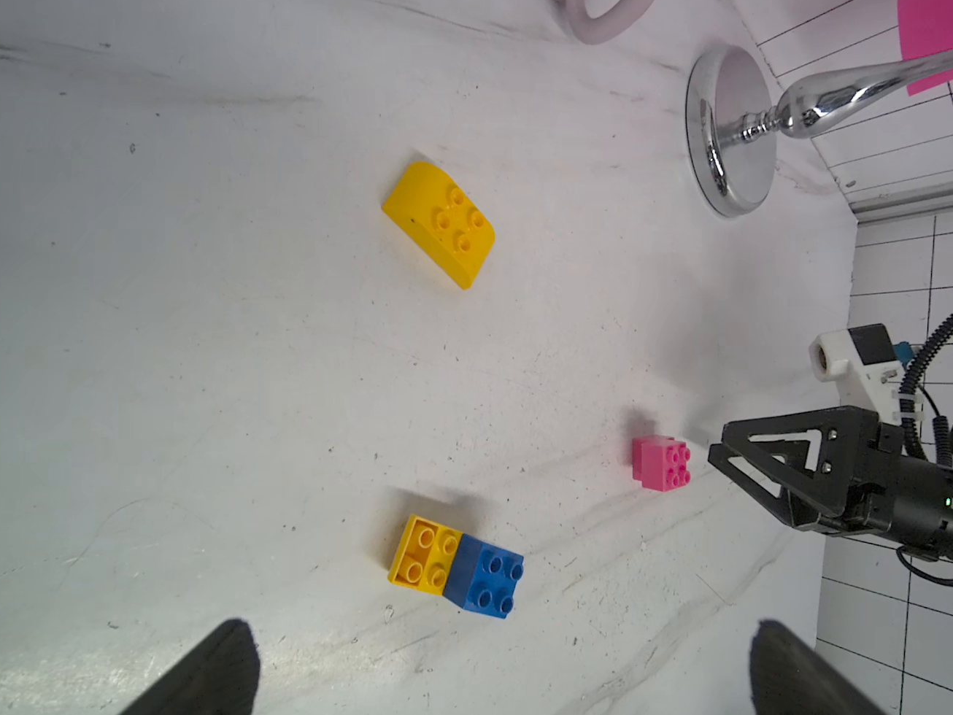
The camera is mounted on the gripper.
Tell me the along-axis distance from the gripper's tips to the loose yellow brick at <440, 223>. 204 mm
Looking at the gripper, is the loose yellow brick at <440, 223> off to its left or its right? left
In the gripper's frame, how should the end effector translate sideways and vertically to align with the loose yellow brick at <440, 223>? left 28 mm; up 33 mm
